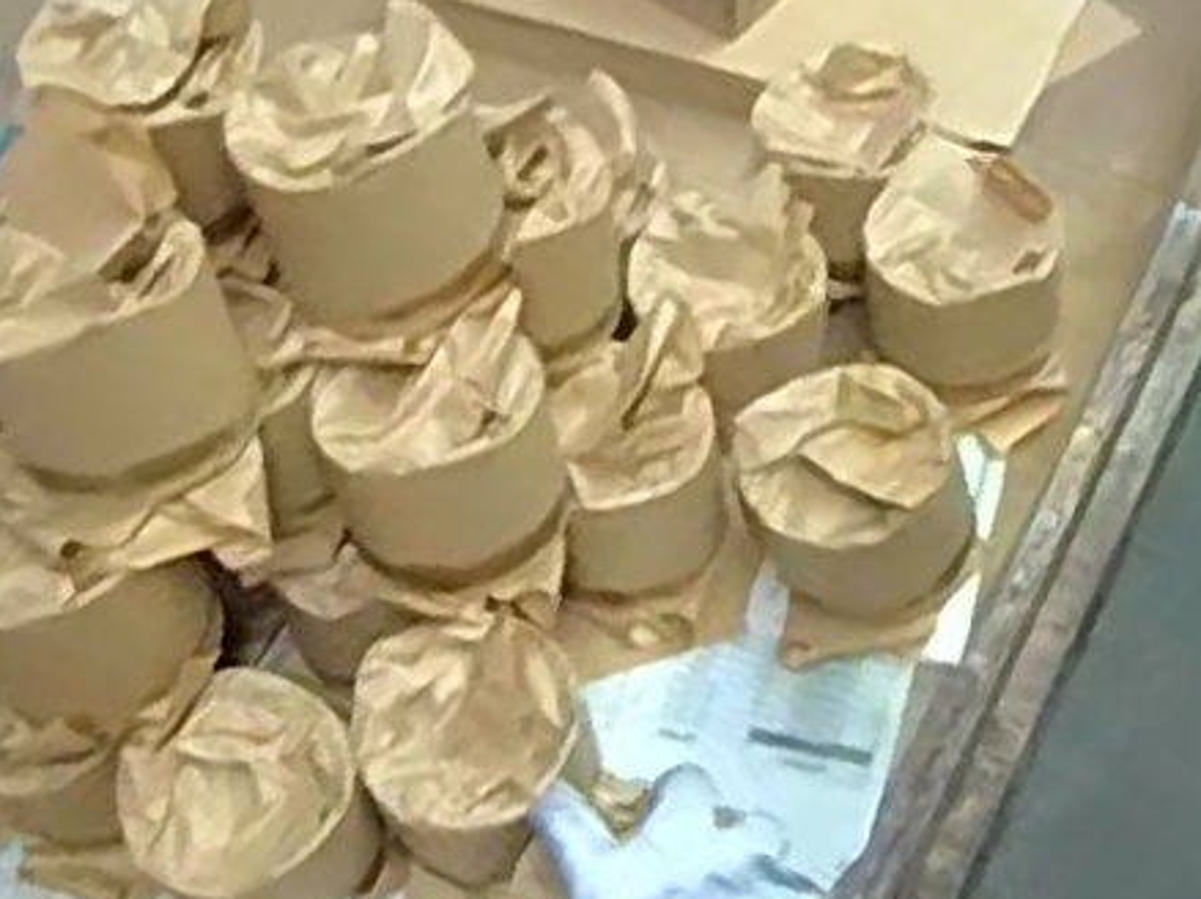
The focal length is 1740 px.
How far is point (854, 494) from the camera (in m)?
0.741
